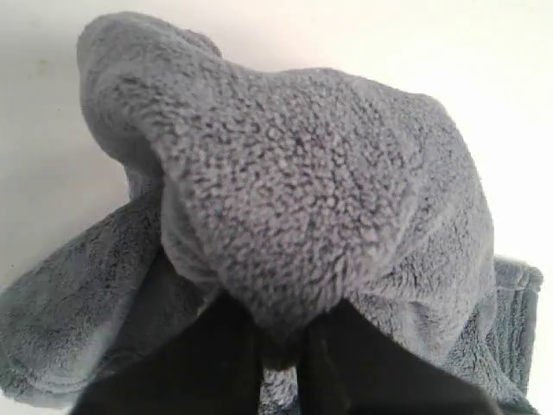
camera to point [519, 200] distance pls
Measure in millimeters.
363 millimeters.

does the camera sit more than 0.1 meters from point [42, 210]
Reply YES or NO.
YES.

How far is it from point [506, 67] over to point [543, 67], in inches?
1.6 inches.

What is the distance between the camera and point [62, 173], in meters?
0.296 meters.

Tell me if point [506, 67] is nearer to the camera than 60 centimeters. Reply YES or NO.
YES.

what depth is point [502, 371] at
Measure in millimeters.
319 millimeters.

